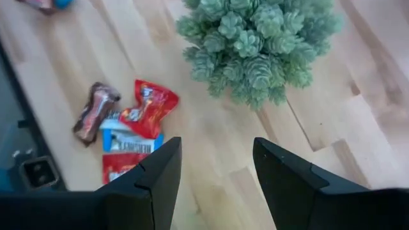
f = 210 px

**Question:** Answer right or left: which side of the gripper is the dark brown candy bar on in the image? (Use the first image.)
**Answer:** left

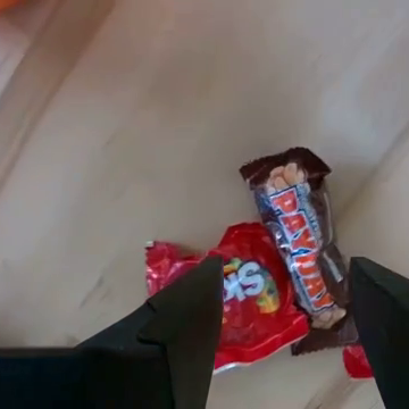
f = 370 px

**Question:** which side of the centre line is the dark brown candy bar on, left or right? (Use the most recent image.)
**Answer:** right

